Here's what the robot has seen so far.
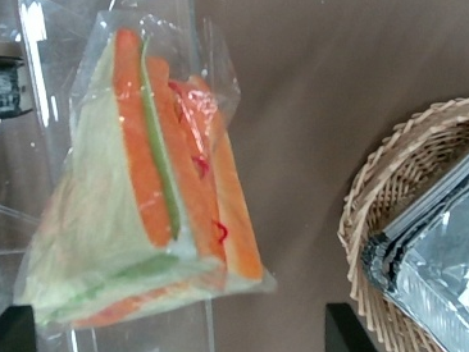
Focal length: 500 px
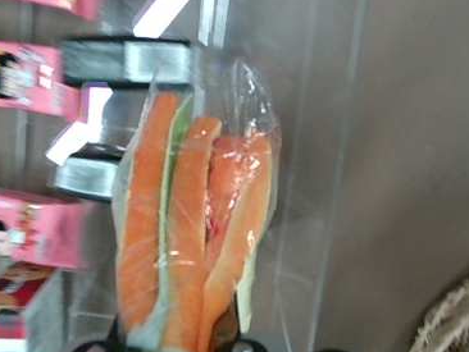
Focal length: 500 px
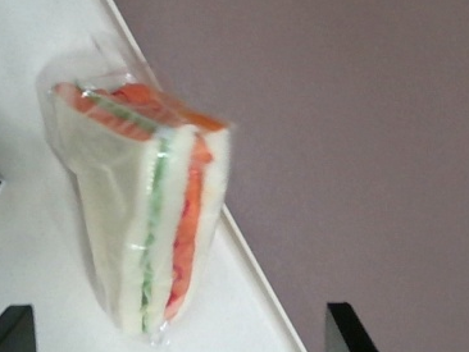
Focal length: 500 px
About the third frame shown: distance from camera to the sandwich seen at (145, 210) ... 21.5 cm
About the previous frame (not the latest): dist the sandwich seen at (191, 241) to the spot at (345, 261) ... 33.0 cm
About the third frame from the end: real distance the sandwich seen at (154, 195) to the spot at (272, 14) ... 25.4 cm
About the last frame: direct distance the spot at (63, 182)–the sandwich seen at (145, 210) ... 9.1 cm
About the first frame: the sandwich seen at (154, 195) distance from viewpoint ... 14.9 cm
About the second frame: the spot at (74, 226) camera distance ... 37.7 cm
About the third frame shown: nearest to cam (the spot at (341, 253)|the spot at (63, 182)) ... The spot at (63, 182)
